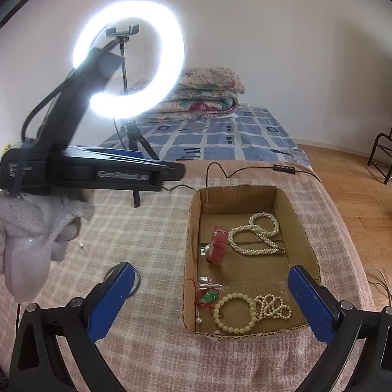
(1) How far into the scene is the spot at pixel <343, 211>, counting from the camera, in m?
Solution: 0.790 m
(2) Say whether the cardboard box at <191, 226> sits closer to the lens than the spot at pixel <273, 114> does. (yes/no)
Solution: Yes
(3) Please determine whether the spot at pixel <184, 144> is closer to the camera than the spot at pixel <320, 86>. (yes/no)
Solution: Yes
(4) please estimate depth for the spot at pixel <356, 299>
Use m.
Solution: 0.177 m
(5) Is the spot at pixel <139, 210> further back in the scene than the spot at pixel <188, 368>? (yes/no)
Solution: Yes
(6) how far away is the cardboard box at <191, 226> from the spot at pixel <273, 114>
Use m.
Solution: 1.508 m
